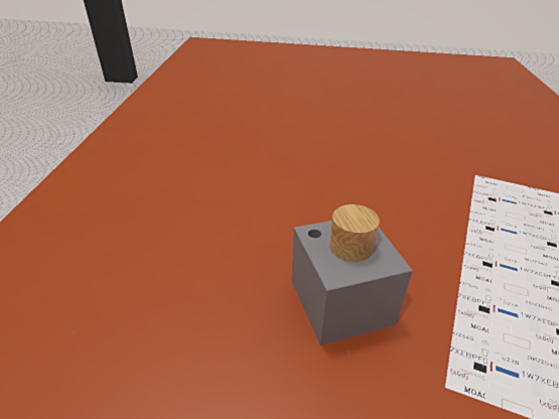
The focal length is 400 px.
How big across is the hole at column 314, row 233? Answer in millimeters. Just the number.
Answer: 10
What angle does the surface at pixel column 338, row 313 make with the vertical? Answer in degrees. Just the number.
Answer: 0
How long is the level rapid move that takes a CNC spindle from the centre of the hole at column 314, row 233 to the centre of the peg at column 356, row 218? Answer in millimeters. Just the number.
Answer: 28
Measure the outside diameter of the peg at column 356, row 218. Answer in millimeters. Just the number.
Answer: 30
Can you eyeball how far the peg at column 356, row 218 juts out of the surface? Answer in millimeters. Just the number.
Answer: 25
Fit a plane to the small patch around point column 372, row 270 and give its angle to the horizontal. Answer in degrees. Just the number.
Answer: 0
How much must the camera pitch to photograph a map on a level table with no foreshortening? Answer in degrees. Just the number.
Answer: 54
